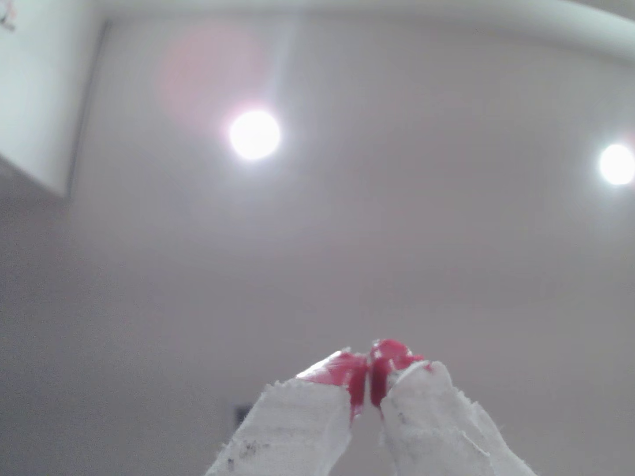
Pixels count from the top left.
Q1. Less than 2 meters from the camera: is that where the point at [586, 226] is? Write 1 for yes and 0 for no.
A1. 1

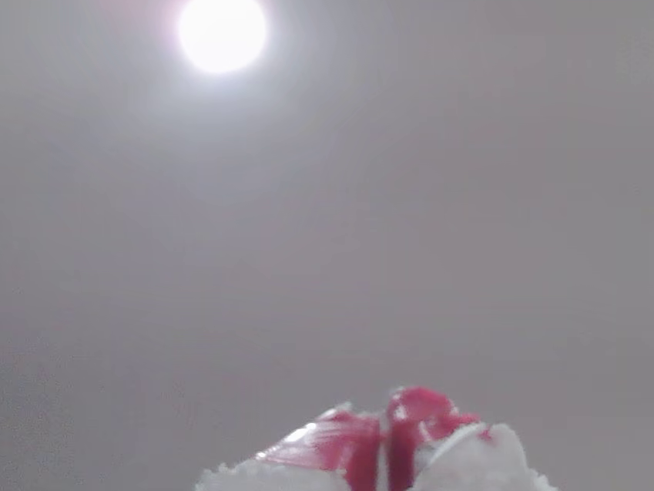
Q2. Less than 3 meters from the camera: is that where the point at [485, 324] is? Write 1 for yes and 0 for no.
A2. 1

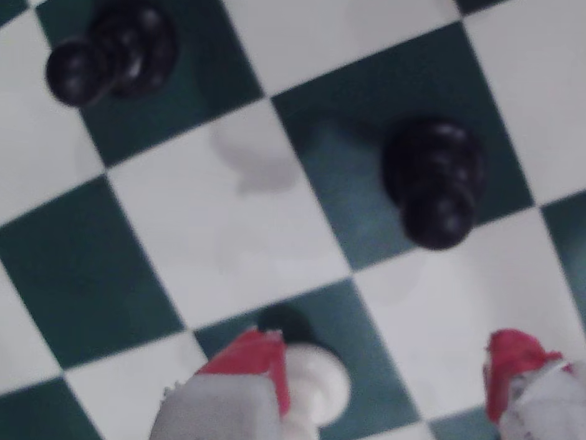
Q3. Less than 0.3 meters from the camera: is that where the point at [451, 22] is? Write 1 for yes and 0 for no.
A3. 1

